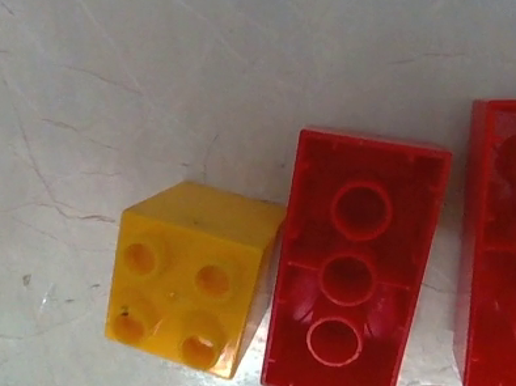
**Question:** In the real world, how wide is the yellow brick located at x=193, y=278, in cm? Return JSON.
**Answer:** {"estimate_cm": 3.1}

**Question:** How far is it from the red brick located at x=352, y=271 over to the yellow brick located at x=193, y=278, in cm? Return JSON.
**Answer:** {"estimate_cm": 3.9}

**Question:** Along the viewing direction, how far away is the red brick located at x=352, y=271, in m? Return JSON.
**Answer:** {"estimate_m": 0.121}

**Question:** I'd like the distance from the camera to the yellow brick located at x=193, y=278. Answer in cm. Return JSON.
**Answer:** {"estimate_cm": 10.9}

